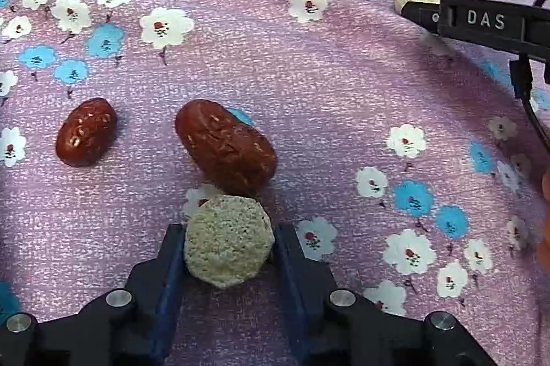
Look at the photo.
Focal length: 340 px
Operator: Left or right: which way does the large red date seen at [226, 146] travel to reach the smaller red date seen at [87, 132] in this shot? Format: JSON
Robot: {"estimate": "left"}
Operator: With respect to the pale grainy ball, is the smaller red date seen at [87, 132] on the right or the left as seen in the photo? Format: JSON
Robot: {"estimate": "left"}
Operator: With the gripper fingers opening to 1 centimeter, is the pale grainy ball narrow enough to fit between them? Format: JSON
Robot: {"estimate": false}
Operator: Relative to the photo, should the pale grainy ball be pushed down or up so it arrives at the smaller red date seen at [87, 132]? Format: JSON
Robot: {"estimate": "up"}
